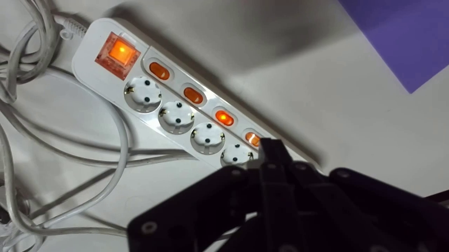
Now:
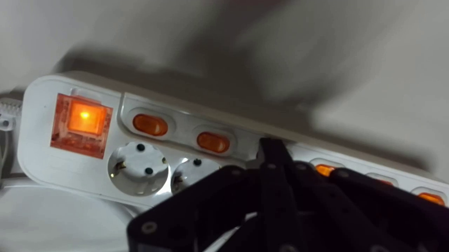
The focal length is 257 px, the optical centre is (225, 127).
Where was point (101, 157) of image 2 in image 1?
[122, 79]
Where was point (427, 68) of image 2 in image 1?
[341, 100]
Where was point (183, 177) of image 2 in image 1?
[167, 111]
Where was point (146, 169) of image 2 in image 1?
[146, 98]
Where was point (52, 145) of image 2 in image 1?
[95, 60]
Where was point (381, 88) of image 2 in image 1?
[309, 102]
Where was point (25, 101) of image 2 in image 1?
[89, 29]
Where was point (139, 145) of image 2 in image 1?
[146, 81]
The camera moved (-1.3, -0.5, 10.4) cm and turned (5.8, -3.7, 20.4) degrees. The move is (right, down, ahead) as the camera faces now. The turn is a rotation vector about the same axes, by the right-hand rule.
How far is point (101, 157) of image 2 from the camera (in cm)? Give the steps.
In image 1: (122, 79)
Lens distortion: small
Without the rotation = (122, 79) rotated by (-5.8, 3.7, -20.4) degrees = (136, 140)
Shift in x = 136 - 101 = 35 px
Pixels from centre = 136 - 225 = -89 px
Depth = (focal length · move right - pixels from centre · move ahead) / shift = (257 · (-1.3) - (-89) · 10.4) / 35 = (-334.1 - (-925.6)) / 35 = 591.5 / 35 = 16.9 cm
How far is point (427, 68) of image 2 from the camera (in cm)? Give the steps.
In image 1: (341, 100)
Lens distortion: small
Without the rotation = (341, 100) rotated by (-5.8, 3.7, -20.4) degrees = (347, 83)
Shift in x = 347 - 427 = -80 px
Pixels from centre = 347 - 225 = 122 px
Depth = (focal length · move right - pixels from centre · move ahead) / shift = (257 · (-1.3) - 122 · 10.4) / (-80) = (-334.1 - 1268.8) / (-80) = -1602.9 / (-80) = 20.0 cm
